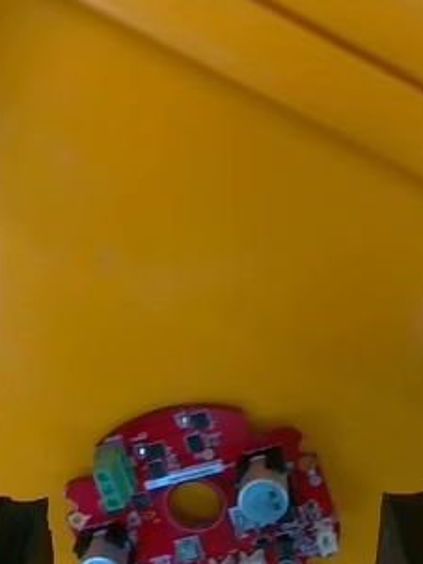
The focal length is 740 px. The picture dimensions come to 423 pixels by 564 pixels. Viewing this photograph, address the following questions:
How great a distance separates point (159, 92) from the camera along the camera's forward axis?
0.20 m

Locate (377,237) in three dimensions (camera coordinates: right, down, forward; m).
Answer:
(0.050, -0.014, 0.222)

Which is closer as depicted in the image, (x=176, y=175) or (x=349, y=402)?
(x=176, y=175)

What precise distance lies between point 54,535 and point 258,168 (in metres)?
0.16

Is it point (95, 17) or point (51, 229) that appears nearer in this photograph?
point (95, 17)

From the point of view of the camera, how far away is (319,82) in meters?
0.14

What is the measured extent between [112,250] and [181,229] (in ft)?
0.07

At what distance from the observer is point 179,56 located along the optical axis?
0.20 metres

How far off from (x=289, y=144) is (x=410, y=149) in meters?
0.07

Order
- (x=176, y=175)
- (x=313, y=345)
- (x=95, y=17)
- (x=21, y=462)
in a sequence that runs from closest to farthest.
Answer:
(x=95, y=17) → (x=176, y=175) → (x=313, y=345) → (x=21, y=462)

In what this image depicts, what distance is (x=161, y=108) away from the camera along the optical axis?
0.20 meters

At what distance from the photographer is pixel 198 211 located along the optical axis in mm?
220

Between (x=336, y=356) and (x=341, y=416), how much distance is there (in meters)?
0.02

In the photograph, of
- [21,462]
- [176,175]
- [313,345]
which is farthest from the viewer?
[21,462]

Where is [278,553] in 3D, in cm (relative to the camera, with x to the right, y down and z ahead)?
(2.3, 9.2, 26.5)

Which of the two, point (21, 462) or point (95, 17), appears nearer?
point (95, 17)

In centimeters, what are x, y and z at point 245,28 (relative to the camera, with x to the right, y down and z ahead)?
(0.6, -4.8, 13.4)

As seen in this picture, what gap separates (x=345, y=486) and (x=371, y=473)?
0.034ft

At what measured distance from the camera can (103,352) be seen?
24.6 cm

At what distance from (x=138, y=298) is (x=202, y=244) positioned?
28mm

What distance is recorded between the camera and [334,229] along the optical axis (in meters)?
0.22

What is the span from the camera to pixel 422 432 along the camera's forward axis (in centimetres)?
25.7

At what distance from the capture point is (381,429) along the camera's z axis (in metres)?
0.26
